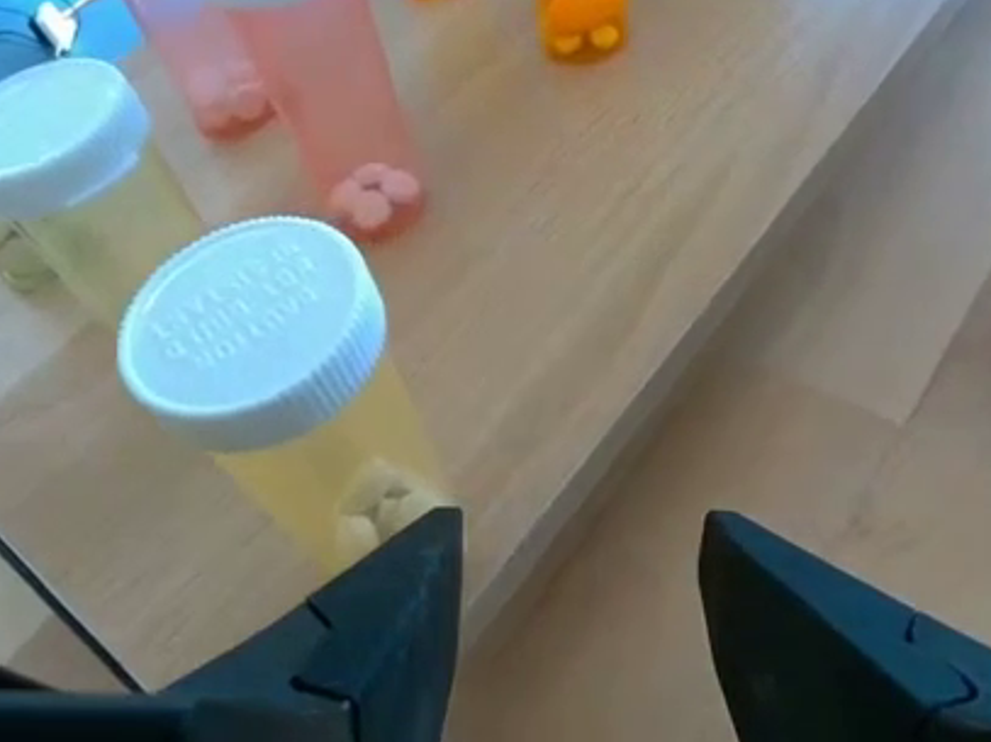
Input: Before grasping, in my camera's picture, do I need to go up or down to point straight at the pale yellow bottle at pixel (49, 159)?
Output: up
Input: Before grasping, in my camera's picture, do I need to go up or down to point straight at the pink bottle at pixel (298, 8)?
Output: up
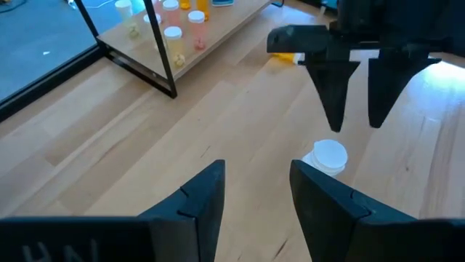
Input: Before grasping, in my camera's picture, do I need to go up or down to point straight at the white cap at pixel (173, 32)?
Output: up
